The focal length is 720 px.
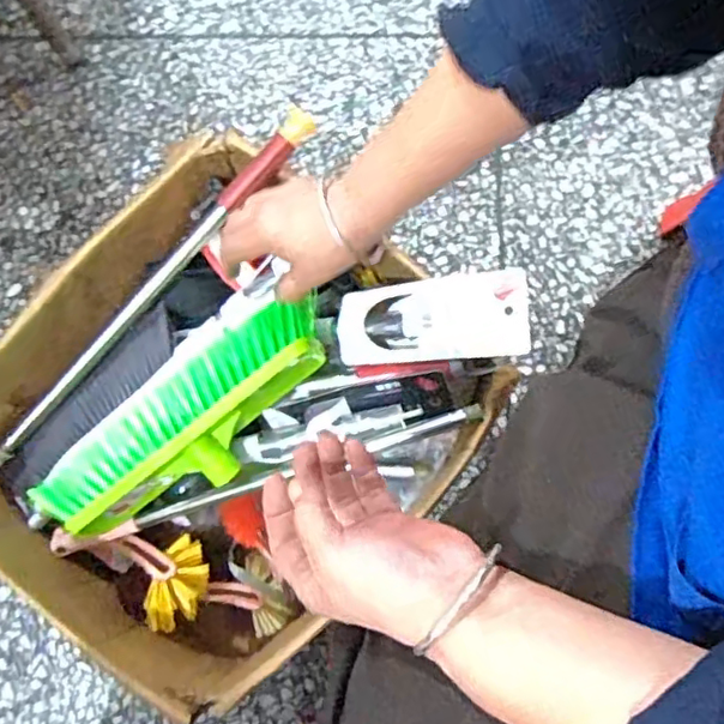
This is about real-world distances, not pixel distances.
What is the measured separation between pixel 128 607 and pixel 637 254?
68.3 cm

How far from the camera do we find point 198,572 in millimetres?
682

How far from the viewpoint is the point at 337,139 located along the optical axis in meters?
0.905

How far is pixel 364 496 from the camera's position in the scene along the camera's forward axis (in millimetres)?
409

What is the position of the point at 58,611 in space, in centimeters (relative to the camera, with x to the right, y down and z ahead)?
(-26.4, 21.7, 62.5)

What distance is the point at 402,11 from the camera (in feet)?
3.090

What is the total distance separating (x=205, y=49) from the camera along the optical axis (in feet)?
3.055

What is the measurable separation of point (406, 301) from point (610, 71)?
0.919ft

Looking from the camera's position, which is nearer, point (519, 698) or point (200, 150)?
point (519, 698)

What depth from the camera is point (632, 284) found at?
0.457 metres

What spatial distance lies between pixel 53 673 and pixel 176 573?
0.769 ft

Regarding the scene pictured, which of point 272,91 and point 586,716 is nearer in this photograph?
point 586,716

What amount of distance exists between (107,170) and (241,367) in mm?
449

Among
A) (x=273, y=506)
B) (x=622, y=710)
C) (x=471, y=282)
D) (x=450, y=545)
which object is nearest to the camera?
(x=622, y=710)

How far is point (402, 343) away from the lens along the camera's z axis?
0.622 metres

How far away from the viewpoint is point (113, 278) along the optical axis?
69.5cm

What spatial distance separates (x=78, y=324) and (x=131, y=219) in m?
0.120

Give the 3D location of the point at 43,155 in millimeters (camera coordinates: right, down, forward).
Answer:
(-401, -260, 905)

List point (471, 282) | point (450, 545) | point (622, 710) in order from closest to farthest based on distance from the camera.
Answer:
point (622, 710), point (450, 545), point (471, 282)

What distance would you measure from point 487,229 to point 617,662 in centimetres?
65.6

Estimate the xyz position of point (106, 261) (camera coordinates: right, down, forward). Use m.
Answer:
(-0.238, -0.093, 0.668)

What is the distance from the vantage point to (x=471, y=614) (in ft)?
1.035

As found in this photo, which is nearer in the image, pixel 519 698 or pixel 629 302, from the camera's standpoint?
pixel 519 698
